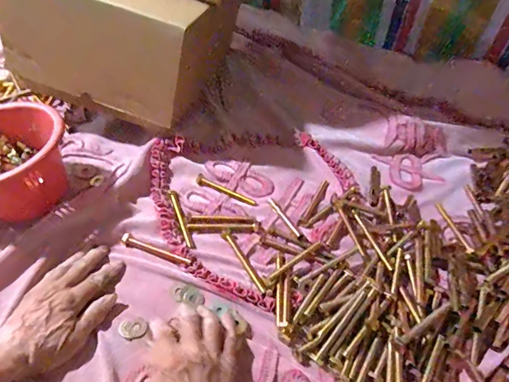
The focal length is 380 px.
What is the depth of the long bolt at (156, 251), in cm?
52.4
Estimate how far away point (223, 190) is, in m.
0.59
